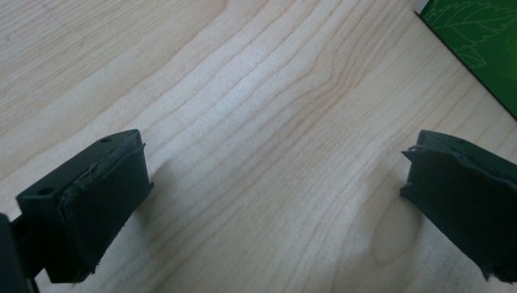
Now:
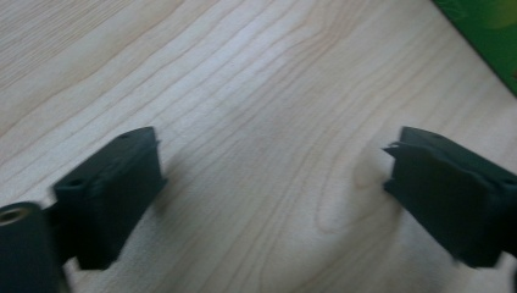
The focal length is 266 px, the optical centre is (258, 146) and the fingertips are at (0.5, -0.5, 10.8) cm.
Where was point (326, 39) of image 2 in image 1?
[335, 89]
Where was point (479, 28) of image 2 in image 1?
[500, 77]
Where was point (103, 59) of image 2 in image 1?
[93, 112]
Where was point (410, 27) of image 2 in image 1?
[425, 74]
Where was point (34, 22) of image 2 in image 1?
[22, 72]
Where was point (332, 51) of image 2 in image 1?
[342, 103]
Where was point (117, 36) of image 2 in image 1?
[110, 86]
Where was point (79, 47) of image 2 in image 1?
[68, 99]
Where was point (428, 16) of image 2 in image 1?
[443, 63]
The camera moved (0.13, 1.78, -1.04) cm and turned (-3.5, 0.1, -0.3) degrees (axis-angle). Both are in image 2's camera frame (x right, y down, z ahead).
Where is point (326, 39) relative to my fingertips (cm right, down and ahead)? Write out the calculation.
In image 1: (335, 89)
Lens distortion: small
Corrected for the turn = (335, 89) rotated by (3.5, -0.1, 0.3) degrees = (336, 72)
Shift in y = 72 − 39 = 33 px
Pixels from centre = 72 − 146 = -74 px
Depth = (focal length × move down − pixels from centre × move ahead) ÷ shift = (266 × 1.78 − (-74) × (-1.04)) ÷ 33 = (473.48 − 76.96) ÷ 33 = 396.52 ÷ 33 = 12.0 cm
Right of the camera = (x − centre x) × depth ÷ focal length = (326 − 258) × 12.0 ÷ 266 = 3.1 cm
Down from the camera = (y − centre y) × depth ÷ focal length = (39 − 146) × 12.0 ÷ 266 = -4.8 cm
From the fingertips = (right, down, depth) − fingertips = (3.1, -4.8, 12.0) − (0.5, -0.5, 10.8) = (2.6, -4.3, 1.2) cm
Would the fingertips close on that exact spot? no
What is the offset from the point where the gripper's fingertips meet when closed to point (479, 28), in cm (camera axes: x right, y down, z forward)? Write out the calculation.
In image 1: (500, 77)
Lens distortion: small
Corrected for the turn = (500, 77) rotated by (3.5, -0.1, 0.3) degrees = (504, 61)
Shift in y = 61 − 28 = 33 px
Pixels from centre = 61 − 146 = -85 px
Depth = (focal length × move down − pixels from centre × move ahead) ÷ shift = (266 × 1.78 − (-85) × (-1.04)) ÷ 33 = (473.48 − 88.4) ÷ 33 = 385.08 ÷ 33 = 11.7 cm
Right of the camera = (x − centre x) × depth ÷ focal length = (479 − 258) × 11.7 ÷ 266 = 9.7 cm
Down from the camera = (y − centre y) × depth ÷ focal length = (28 − 146) × 11.7 ÷ 266 = -5.2 cm
From the fingertips = (right, down, depth) − fingertips = (9.7, -5.2, 11.7) − (0.5, -0.5, 10.8) = (9.2, -4.7, 0.9) cm
Would the fingertips close on that exact spot? no
